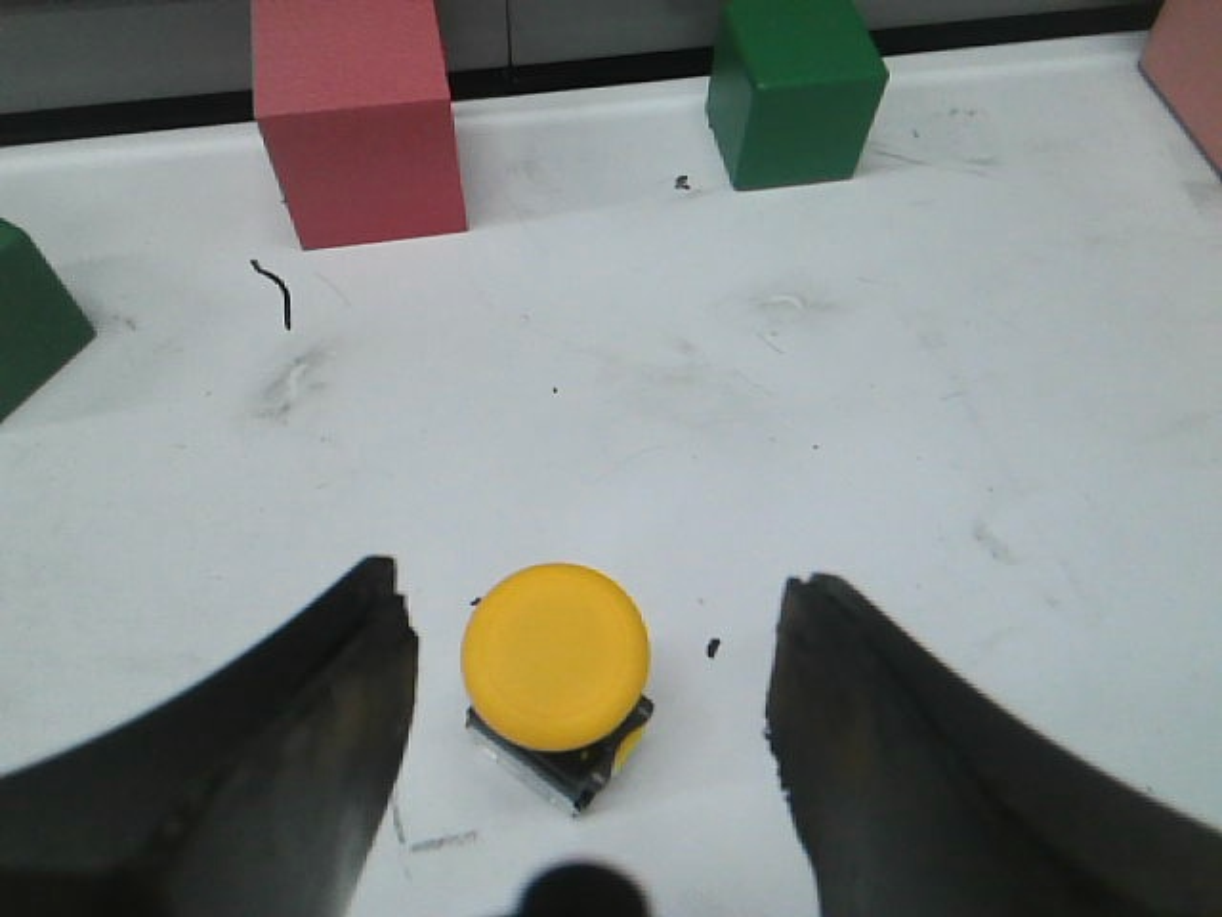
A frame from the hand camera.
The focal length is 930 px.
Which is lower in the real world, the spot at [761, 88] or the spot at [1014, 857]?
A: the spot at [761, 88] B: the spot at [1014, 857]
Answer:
A
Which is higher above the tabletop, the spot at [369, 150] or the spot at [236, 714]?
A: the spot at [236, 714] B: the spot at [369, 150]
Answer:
A
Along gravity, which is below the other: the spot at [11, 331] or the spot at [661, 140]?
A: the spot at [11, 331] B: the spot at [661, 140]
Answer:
B
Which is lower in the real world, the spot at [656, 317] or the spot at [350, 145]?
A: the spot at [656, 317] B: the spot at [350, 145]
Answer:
A
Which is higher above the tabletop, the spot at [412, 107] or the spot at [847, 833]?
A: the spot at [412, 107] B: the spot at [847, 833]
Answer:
B
